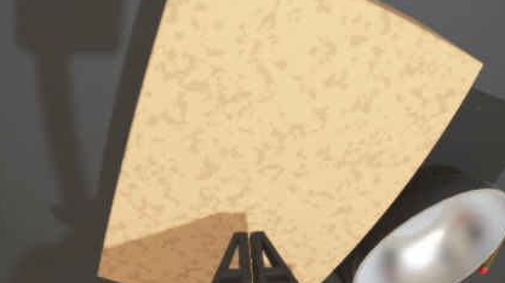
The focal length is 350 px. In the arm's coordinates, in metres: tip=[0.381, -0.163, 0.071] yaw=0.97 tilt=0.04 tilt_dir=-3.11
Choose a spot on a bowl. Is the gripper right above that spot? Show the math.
Bowl: pixel (430, 240)
Spot straight below the gripper: (246, 204)
Error right in the picture ≈ 0.172 m
Error up in the picture ≈ -0.120 m
Picture right, in the arm's axes = (cos(yaw), sin(yaw)) = (cos(0.97), sin(0.97)) = (0.565, 0.825)
Picture up, in the arm's axes = (-sin(yaw), cos(yaw)) = (-0.825, 0.565)
Move = error right × picture right + error up × picture up = 0.172 × (0.565, 0.825) + (-0.120) × (-0.825, 0.565) = (0.196, 0.074) m
New position = tip + move = (0.381, -0.163) + (0.196, 0.074) = (0.577, -0.089) m
Distance to move = √(0.196² + 0.074²) = 0.210 m
Lined up (within 0.02 m)? 0.210 ≥ 0.02, so no
